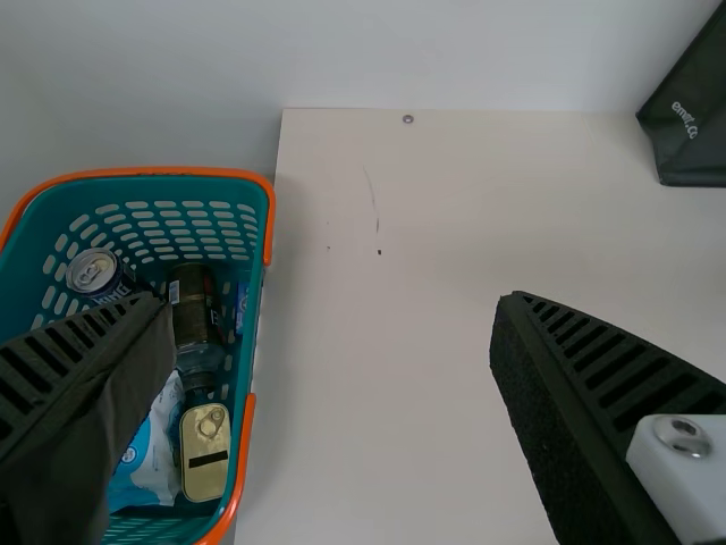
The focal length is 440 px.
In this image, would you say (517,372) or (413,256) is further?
(413,256)

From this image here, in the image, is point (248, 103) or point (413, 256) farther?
point (248, 103)

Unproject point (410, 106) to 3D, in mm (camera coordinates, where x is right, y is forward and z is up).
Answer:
(64, 602, 217)

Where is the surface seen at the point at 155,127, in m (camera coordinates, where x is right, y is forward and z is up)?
(-0.297, 0.629, 0.197)

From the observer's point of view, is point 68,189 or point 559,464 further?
point 68,189

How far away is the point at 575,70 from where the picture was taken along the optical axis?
21.82 inches

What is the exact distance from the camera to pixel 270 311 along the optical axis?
470 millimetres

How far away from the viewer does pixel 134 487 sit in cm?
47.5

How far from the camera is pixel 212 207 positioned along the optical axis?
1.772 feet

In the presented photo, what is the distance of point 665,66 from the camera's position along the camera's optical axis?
21.55 inches

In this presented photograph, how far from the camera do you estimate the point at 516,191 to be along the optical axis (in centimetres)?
54.6

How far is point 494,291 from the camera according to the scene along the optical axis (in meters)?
0.485

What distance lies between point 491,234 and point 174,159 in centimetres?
49.1

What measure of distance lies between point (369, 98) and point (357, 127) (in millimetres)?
43

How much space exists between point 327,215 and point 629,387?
0.464 meters

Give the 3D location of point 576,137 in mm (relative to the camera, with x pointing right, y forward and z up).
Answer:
(286, 589, 171)

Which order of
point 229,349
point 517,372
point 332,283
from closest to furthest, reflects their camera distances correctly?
point 517,372 < point 332,283 < point 229,349

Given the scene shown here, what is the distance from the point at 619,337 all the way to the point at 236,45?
55.0 centimetres

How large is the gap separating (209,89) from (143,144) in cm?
16.2

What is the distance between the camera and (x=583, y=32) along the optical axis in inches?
20.05

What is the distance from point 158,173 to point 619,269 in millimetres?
535

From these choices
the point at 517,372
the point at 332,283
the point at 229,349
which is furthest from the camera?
the point at 229,349

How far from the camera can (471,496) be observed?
1.285ft
